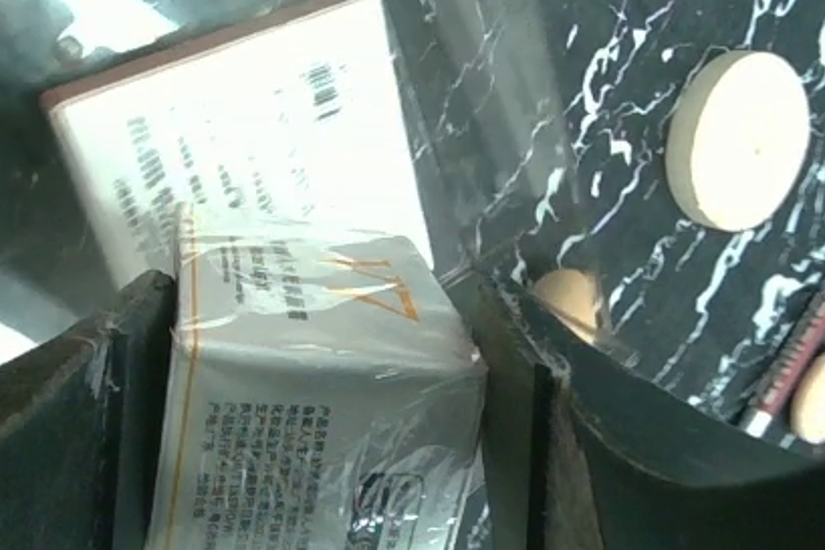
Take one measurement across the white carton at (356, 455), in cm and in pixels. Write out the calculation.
Physical size ~ 4.3 cm
Edges: (165, 434), (469, 468)
Size in pixels = sqrt((469 - 165)**2 + (468 - 434)**2) = 306 px
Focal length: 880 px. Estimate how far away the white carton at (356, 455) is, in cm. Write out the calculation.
Depth = focal length * physical size / size in pixels = 880 * 4.3 / 306 = 12.4 cm
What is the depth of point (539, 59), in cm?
35.9
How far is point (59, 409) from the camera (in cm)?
9.0
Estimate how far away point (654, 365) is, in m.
0.442
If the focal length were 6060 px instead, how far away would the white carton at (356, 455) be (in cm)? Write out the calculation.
Depth = focal length * physical size / size in pixels = 6060 * 4.3 / 306 = 85.2 cm
